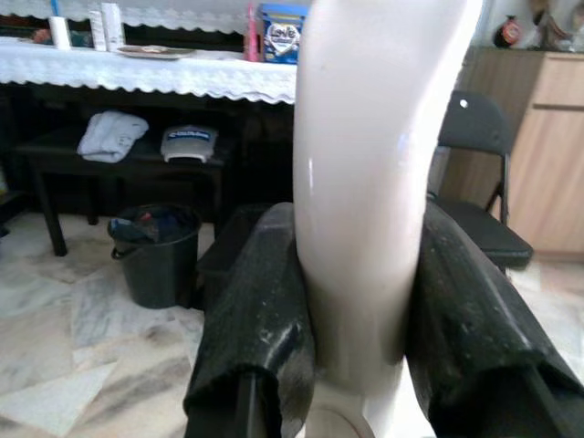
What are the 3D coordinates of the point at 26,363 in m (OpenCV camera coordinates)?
(-0.703, 0.397, 0.972)

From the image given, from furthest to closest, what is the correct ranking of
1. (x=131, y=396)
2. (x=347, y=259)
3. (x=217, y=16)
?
(x=217, y=16) > (x=131, y=396) > (x=347, y=259)

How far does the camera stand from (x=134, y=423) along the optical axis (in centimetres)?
86.9

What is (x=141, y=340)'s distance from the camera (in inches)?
42.01

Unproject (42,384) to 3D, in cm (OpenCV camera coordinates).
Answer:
(-63.3, 43.2, 92.9)

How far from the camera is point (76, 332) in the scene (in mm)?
1071

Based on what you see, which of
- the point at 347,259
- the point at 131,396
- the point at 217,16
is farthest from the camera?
the point at 217,16

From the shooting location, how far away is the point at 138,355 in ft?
3.358

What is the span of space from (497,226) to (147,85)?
1.118 meters

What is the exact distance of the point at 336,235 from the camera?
6.0 cm

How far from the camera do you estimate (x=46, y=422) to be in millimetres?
858

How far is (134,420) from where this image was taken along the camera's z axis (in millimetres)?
875

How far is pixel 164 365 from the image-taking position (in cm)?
100.3

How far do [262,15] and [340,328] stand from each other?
1.226 meters

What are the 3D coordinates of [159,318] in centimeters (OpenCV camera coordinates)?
(-41.8, 32.9, 114.8)

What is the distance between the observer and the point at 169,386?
0.953 metres

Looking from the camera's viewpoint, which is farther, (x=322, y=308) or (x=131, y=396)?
(x=131, y=396)

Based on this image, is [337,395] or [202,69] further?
[202,69]

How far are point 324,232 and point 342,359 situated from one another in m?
0.025

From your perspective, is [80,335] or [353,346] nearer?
[353,346]

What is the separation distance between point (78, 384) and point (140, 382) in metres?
0.150

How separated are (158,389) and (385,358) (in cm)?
103.8
